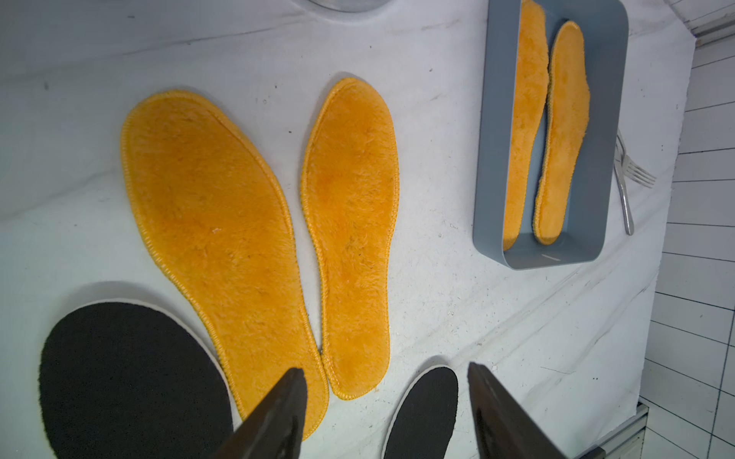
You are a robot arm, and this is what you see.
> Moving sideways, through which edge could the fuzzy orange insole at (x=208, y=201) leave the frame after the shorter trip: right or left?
left
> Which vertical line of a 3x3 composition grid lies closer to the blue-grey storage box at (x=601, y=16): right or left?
right
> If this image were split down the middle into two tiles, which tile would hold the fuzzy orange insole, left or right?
left
